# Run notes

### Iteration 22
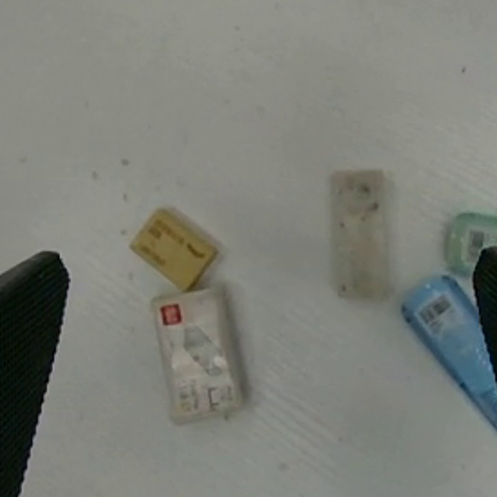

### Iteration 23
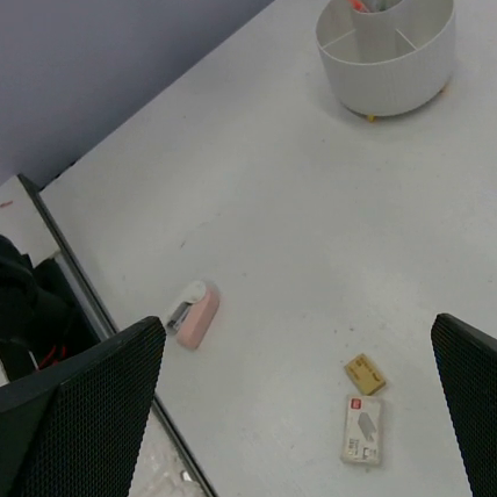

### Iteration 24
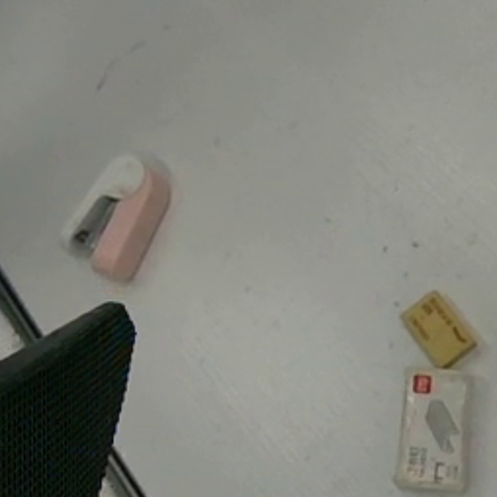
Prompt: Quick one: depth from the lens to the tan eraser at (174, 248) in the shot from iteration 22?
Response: 31.0 centimeters.

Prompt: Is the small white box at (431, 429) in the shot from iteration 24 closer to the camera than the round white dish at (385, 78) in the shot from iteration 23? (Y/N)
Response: Y.

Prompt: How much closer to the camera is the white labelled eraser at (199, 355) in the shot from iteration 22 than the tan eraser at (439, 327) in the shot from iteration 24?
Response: 6.4 centimeters.

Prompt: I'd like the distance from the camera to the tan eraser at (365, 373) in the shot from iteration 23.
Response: 40.0 centimeters.

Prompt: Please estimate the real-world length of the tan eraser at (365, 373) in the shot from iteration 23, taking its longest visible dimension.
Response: 3.5 centimeters.

